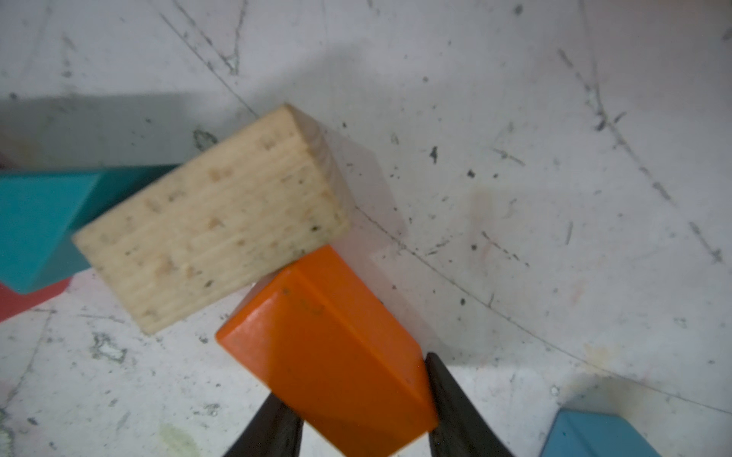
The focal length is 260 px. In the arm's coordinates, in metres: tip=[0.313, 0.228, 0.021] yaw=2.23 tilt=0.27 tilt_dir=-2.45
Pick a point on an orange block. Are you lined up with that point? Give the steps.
Orange block: pixel (316, 337)
Going straight down, the gripper lands at: (364, 371)
Offset right in the image ≈ -0.012 m
Offset up in the image ≈ 0.030 m
Image right, in the arm's axes = (cos(yaw), sin(yaw)) = (cos(2.23), sin(2.23)) = (-0.612, 0.790)
Image up, in the arm's axes = (-sin(yaw), cos(yaw)) = (-0.790, -0.612)
Move = offset right × image right + offset up × image up = -0.012 × (-0.612, 0.790) + 0.030 × (-0.790, -0.612) = (-0.016, -0.028) m
Goal = tip + move = (0.313, 0.228) + (-0.016, -0.028) = (0.297, 0.200) m
Length of the move = √((-0.016)² + (-0.028)²) = 0.032 m
Lined up (within 0.02 m)? 0.032 ≥ 0.02, so no
